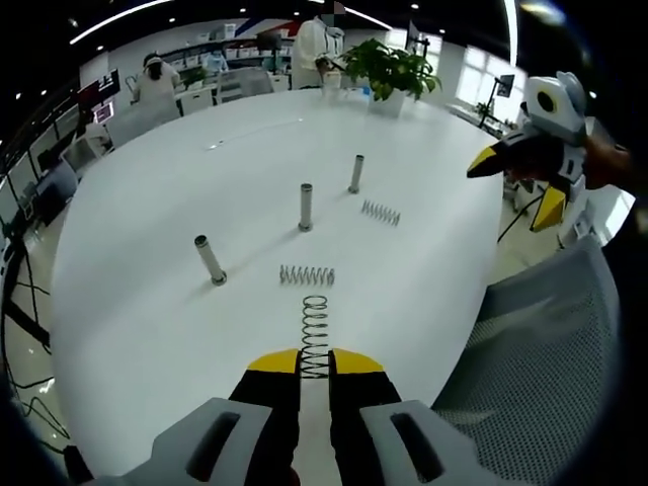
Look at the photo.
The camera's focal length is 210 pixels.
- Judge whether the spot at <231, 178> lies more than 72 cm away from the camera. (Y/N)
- N
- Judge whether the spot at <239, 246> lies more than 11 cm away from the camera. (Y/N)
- Y
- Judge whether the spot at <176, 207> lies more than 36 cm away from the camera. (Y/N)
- N
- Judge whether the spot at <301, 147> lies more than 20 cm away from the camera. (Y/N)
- Y
